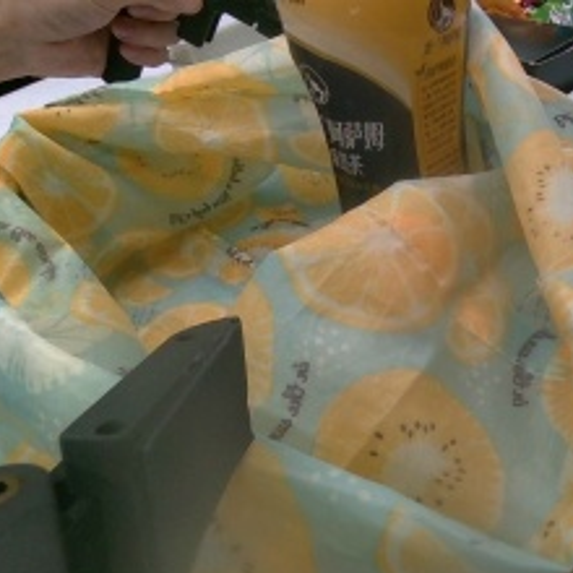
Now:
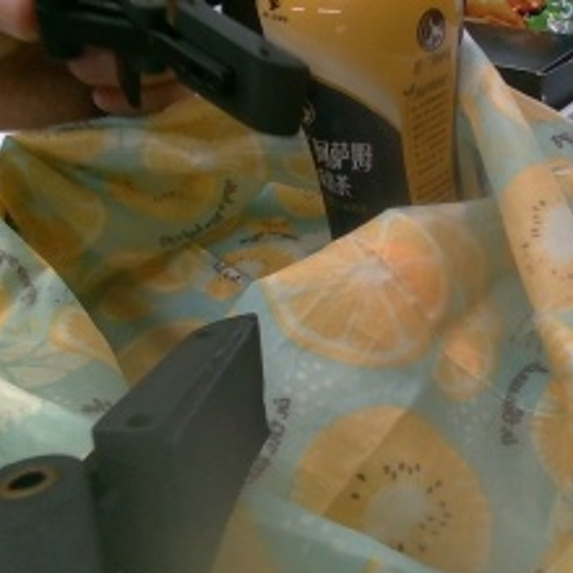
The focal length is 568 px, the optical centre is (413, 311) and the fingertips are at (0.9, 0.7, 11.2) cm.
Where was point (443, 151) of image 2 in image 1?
[452, 131]
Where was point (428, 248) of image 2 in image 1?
[437, 218]
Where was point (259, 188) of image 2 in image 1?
[267, 172]
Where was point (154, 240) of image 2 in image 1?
[164, 218]
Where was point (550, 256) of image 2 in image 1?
[554, 219]
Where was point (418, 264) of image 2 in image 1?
[428, 233]
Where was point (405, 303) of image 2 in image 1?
[416, 271]
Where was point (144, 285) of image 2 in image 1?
[158, 270]
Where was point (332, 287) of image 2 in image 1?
[346, 256]
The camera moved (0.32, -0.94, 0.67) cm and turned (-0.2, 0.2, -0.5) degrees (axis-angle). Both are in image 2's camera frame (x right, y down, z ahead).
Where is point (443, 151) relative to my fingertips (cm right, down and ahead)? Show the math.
Match in image 1: (452, 131)
Lens distortion: small
Without the rotation = (452, 131) rotated by (0.2, -0.2, 0.5) degrees = (452, 129)
Disparity in y = 129 - 151 = -22 px
Pixels from centre = 129 - 311 = -182 px
Depth = (focal length × move down - pixels from centre × move ahead) / disparity = (568 × (-0.94) - (-182) × 0.67) / (-22) = (-533.92 - (-121.94)) / (-22) = -411.98 / (-22) = 18.7 cm
Right of the camera = (x - centre x) × depth / focal length = (443 - 413) × 18.7 / 568 = 1.0 cm
Down from the camera = (y - centre y) × depth / focal length = (151 - 311) × 18.7 / 568 = -5.3 cm
From the fingertips = (right, down, depth) - fingertips = (1.0, -5.3, 18.7) - (0.9, 0.7, 11.2) = (0.1, -6.0, 7.5) cm
Between the fingers? no
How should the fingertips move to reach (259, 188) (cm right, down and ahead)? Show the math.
Match in image 1: (267, 172)
Lens distortion: small, but the shift is too small to rely on once the turn is undone
Depth ≈ 25.3 cm
Right of the camera = (x - centre x) × depth / focal length = (259 - 413) × 25.3 / 568 = -6.9 cm
Down from the camera = (y - centre y) × depth / focal length = (188 - 311) × 25.3 / 568 = -5.5 cm
From the fingertips = (right, down, depth) - fingertips = (-6.9, -5.5, 25.3) - (0.9, 0.7, 11.2) = (-7.8, -6.2, 14.1) cm
Between the fingers? no
